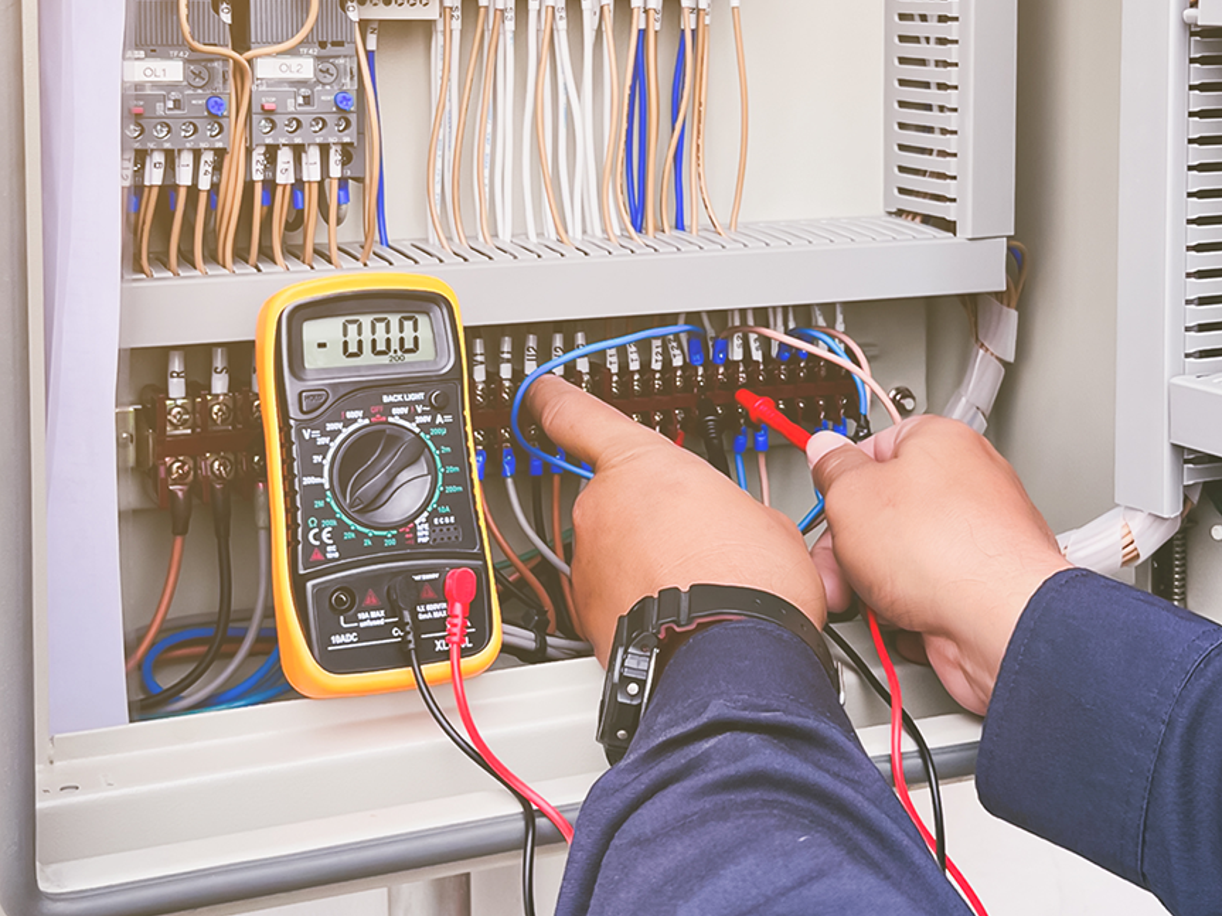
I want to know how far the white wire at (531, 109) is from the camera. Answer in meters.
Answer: 1.112 m.
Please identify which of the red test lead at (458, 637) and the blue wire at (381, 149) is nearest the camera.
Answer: The red test lead.
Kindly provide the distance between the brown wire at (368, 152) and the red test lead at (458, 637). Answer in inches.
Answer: 9.6 in.
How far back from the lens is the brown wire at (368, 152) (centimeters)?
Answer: 107.9 cm.
